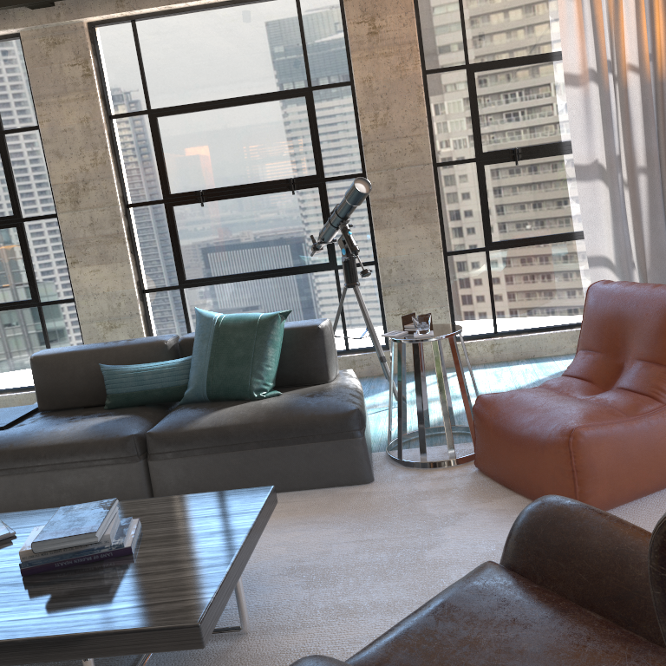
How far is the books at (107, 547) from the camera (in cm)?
239.0
